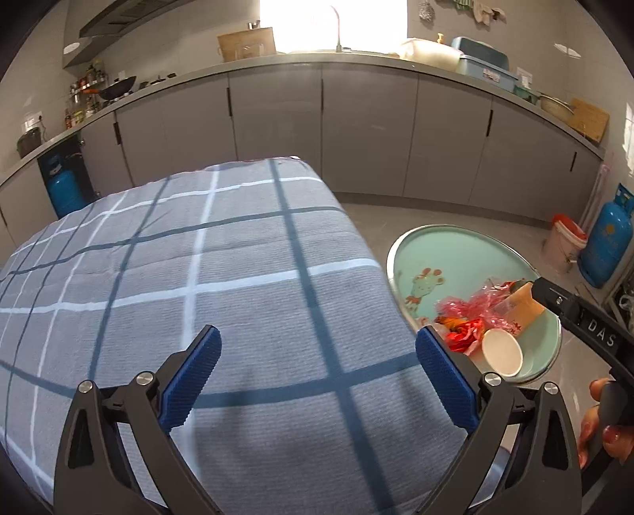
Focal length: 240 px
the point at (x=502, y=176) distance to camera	103.4 cm
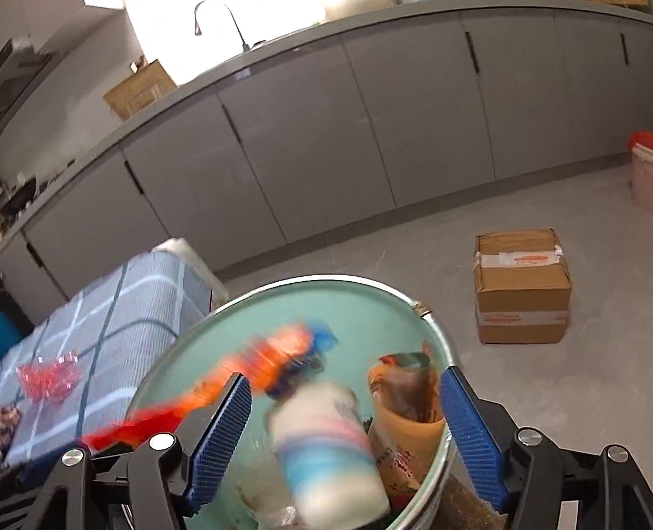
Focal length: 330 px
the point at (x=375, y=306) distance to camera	22.4 cm
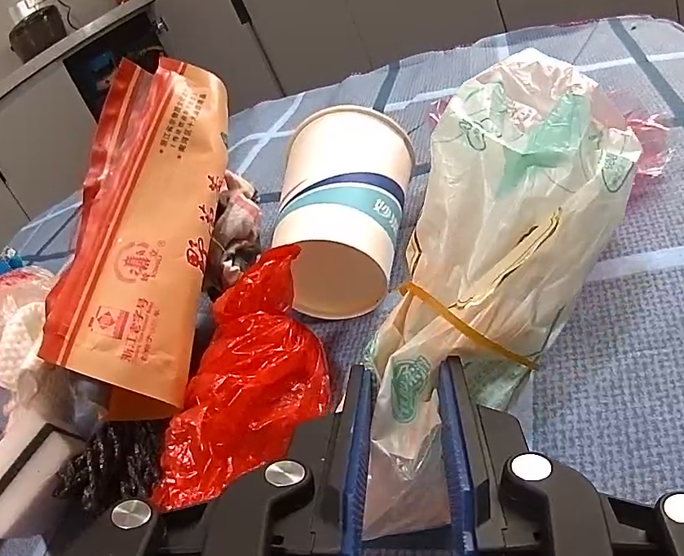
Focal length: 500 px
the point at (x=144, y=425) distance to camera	17.5 cm
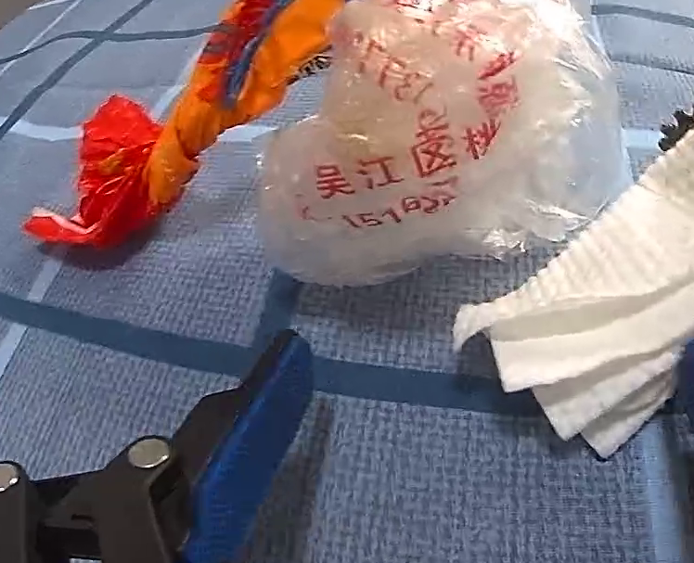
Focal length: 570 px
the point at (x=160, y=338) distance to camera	17.5 cm
